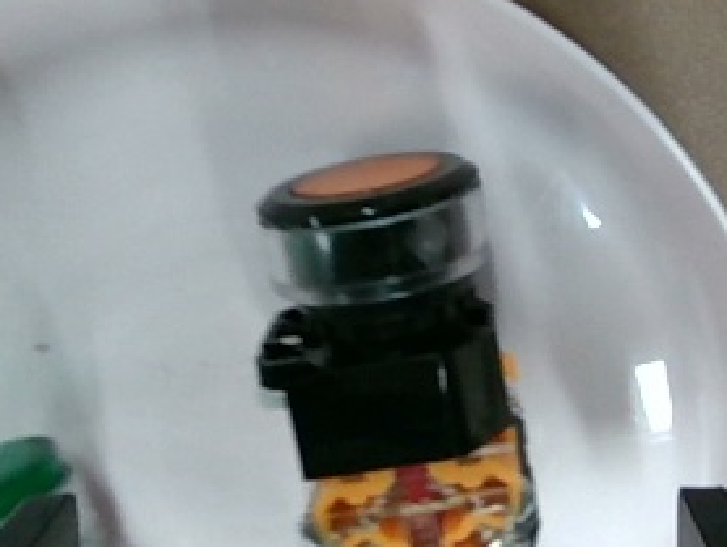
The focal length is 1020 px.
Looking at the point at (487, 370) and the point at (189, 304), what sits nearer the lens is the point at (487, 370).
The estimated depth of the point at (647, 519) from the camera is 18.2 cm.
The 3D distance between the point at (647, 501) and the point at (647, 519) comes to 0.3 cm.
